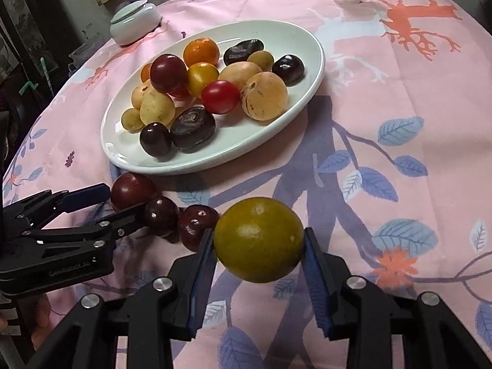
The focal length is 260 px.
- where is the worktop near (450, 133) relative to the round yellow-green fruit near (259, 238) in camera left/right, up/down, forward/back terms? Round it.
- right: 0.15 m, up: 0.06 m, forward: 0.07 m
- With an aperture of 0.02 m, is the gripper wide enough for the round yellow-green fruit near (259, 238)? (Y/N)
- N
